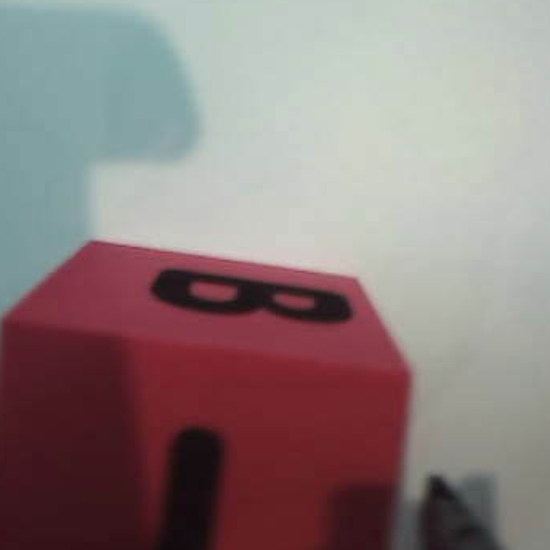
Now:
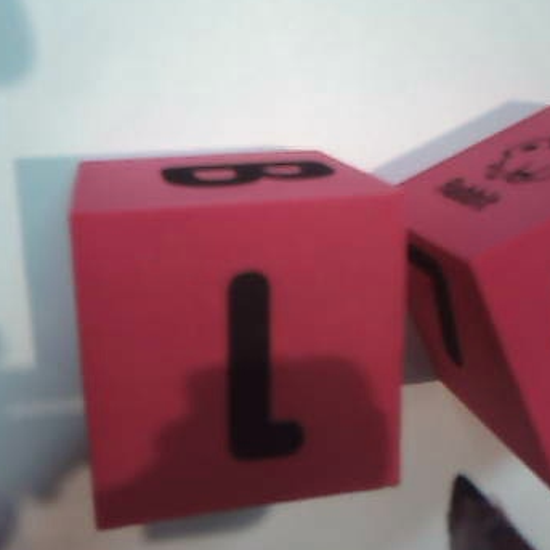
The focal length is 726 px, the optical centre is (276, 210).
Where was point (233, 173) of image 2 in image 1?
moved
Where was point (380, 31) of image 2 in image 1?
out of view
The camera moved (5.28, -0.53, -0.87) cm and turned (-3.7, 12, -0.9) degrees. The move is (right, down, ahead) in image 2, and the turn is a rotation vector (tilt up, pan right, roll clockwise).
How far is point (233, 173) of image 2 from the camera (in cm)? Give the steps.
In image 1: it moved, so can't triangulate
Estimated depth: about 13.6 cm
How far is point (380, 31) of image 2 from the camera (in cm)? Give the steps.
In image 1: out of view, so can't triangulate
Estimated depth: about 16.5 cm
